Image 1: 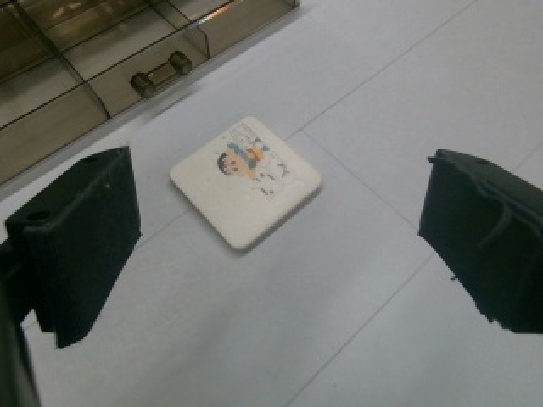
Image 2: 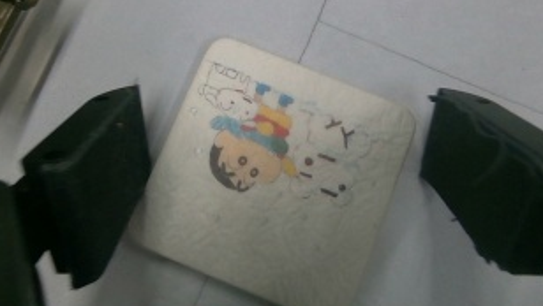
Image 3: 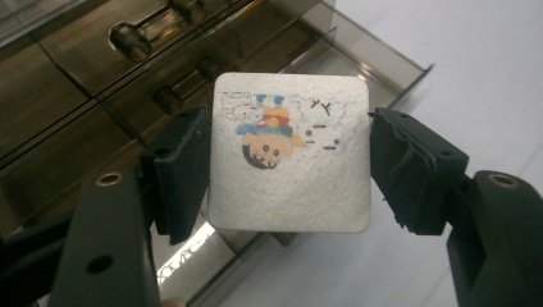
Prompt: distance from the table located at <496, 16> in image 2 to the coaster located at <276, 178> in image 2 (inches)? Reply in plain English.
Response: It's about 3 inches.

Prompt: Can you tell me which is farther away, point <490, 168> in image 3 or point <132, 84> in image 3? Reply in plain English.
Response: Point <490, 168> in image 3 sits farther back.

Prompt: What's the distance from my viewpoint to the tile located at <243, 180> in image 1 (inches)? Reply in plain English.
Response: 7 inches or so.

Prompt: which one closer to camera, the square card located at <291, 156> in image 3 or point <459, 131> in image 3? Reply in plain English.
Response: Closer: the square card located at <291, 156> in image 3

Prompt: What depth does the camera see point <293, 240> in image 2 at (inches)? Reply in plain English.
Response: 4 inches, roughly.

